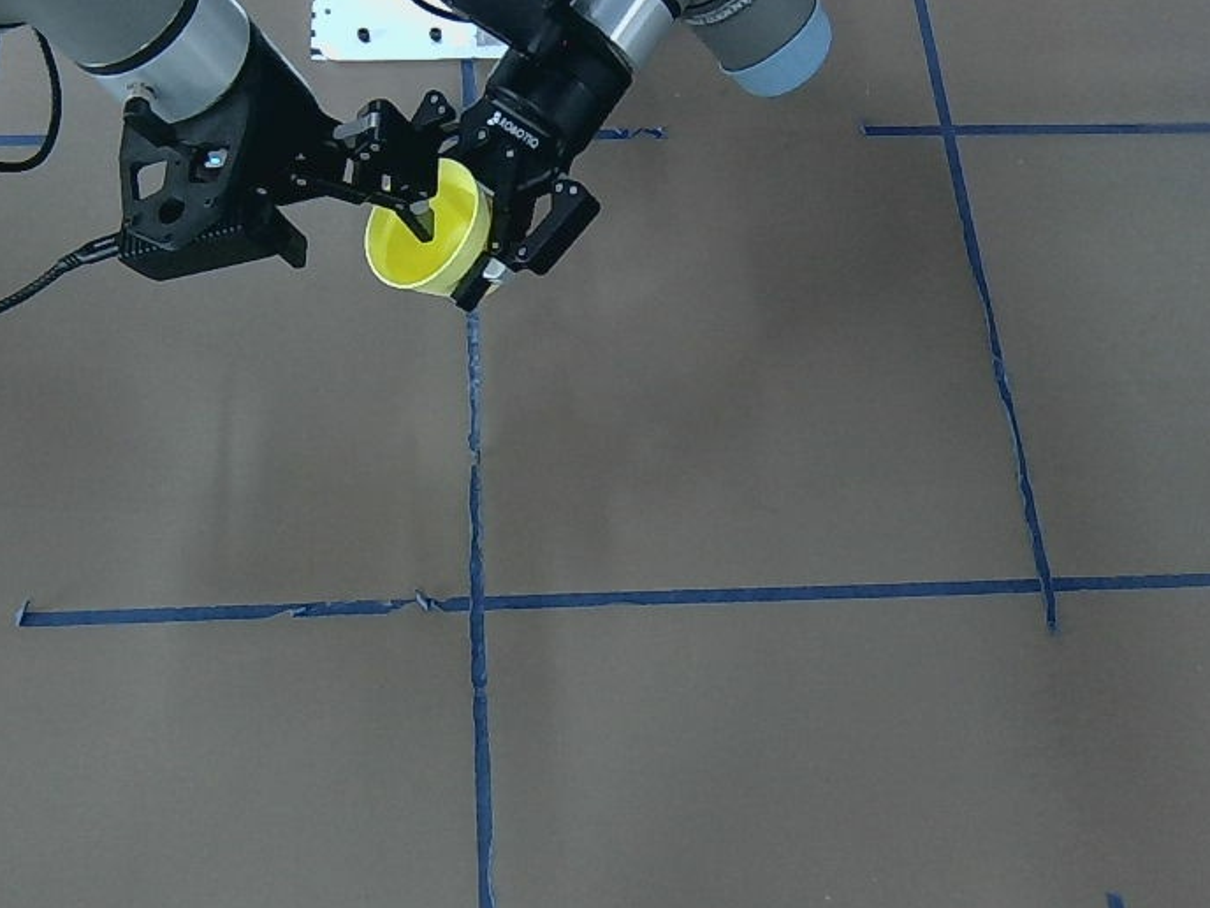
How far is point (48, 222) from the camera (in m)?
0.947
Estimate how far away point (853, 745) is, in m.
0.809
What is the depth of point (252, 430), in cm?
88.0
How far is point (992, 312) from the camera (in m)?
0.955
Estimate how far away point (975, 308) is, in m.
0.956
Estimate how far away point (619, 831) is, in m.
0.781
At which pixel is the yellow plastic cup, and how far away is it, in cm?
(459, 201), 76.8 cm
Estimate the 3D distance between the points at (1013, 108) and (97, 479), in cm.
79.7
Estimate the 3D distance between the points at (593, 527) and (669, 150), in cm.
34.2
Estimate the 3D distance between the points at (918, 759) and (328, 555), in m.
0.424
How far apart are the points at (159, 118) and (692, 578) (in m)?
0.464
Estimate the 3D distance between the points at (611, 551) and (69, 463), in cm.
38.9
